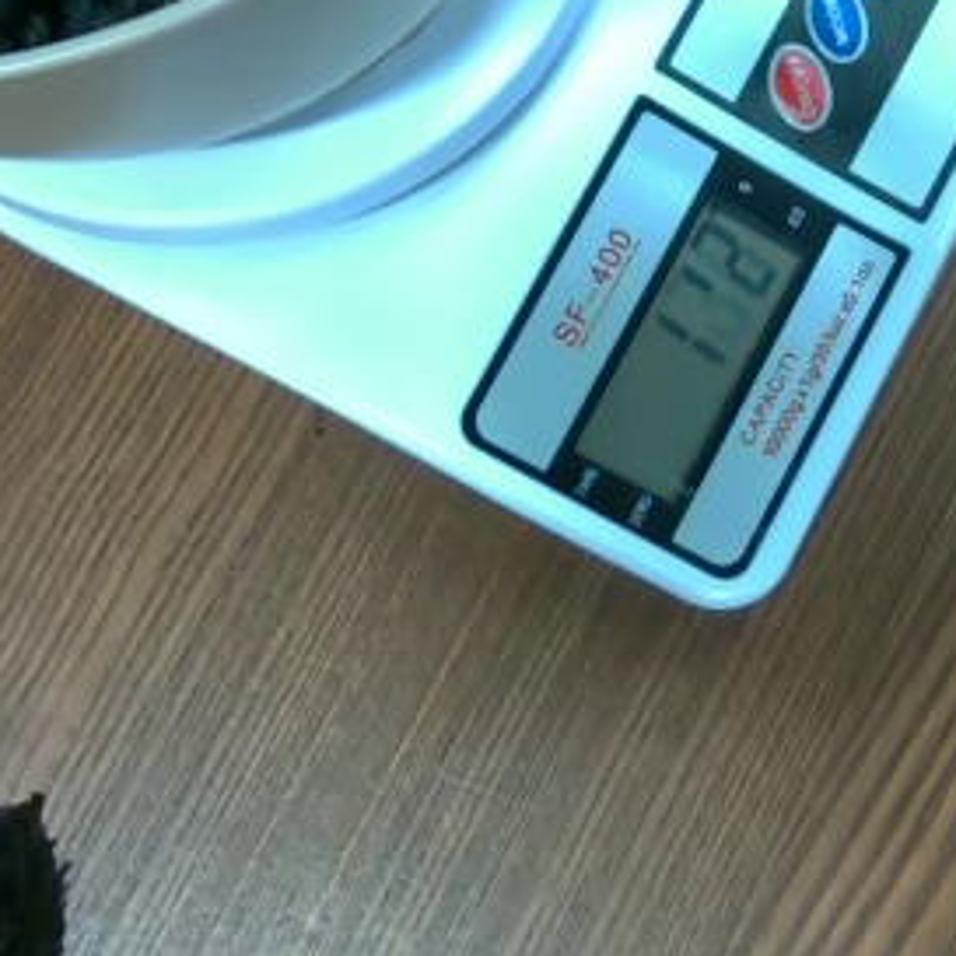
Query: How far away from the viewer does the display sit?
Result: 200 mm
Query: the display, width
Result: 20 mm
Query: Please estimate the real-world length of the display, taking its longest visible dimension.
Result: 51 mm
